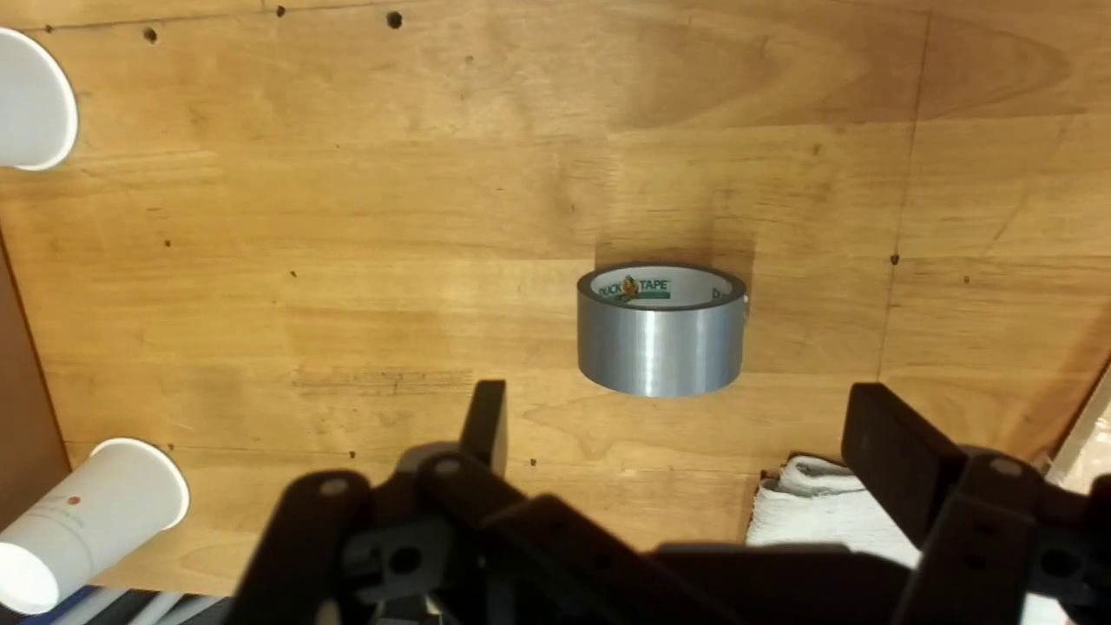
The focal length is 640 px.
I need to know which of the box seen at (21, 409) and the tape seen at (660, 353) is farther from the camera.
the box
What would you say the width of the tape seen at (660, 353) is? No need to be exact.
approx. 9cm
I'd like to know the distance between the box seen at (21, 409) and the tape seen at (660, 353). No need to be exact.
approx. 50cm
